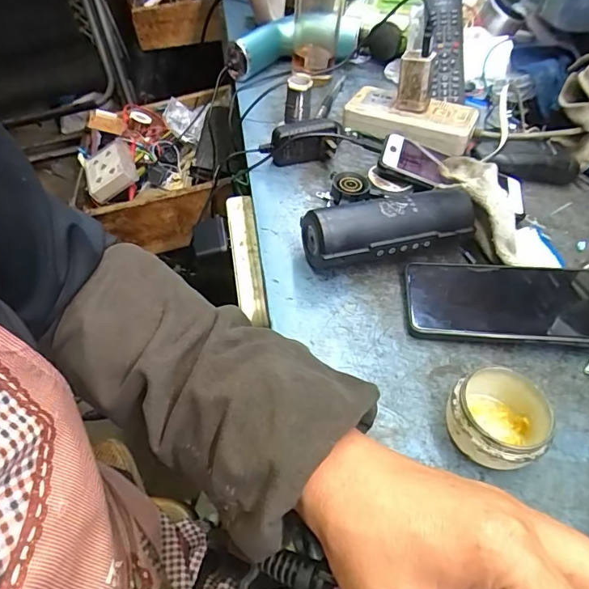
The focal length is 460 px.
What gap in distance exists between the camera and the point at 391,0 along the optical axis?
2.300ft

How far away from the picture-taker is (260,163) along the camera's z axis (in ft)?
1.68

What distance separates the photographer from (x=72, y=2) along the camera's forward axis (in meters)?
1.56

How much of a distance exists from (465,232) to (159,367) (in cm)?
29.3

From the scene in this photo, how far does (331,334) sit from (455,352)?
3.92 inches

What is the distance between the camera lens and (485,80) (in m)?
0.60

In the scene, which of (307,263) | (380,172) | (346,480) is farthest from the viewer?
(380,172)

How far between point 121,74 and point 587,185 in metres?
1.67

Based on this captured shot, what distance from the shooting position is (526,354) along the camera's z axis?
1.212 ft

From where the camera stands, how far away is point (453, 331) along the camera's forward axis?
36.3cm

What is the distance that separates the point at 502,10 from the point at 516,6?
0.02 metres

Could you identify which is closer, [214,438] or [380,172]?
[214,438]

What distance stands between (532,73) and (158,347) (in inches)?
22.54

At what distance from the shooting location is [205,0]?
1.18 meters

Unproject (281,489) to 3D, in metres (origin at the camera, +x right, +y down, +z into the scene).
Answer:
(-0.006, 0.092, 0.219)

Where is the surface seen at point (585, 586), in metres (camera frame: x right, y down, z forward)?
(0.123, 0.123, 0.197)

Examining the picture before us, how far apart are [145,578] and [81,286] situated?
18.8cm

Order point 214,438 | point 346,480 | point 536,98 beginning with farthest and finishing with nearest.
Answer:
1. point 536,98
2. point 214,438
3. point 346,480

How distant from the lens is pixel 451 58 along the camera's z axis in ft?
1.95

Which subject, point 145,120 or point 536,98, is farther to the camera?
point 145,120

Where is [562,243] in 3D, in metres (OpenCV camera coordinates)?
(0.270, -0.051, 0.465)

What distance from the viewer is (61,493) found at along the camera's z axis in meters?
0.20

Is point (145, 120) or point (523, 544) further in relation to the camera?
point (145, 120)
